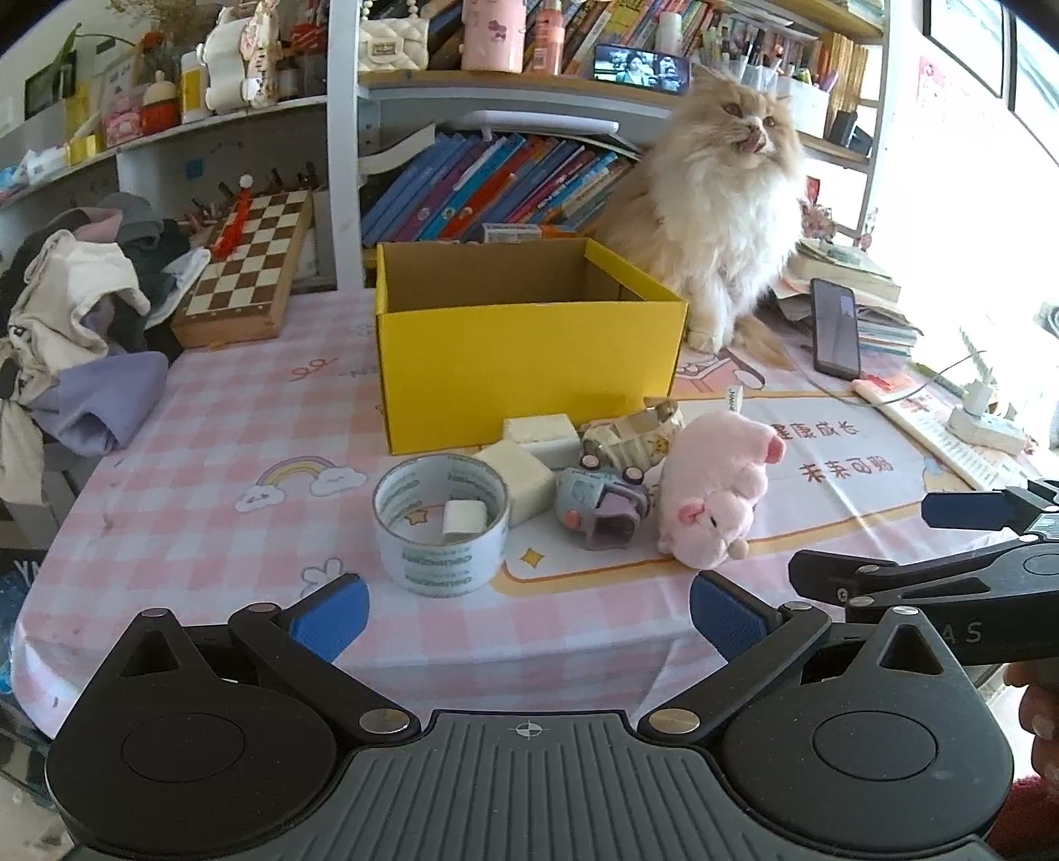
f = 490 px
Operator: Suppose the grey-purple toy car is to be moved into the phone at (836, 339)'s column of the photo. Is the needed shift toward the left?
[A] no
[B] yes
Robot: [A] no
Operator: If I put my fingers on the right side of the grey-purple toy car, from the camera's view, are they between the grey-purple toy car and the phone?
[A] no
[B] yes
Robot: [B] yes
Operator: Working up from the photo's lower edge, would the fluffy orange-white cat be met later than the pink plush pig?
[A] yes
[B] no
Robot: [A] yes
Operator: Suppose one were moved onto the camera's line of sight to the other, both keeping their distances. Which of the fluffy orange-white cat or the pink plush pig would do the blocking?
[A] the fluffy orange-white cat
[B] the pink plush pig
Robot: [B] the pink plush pig
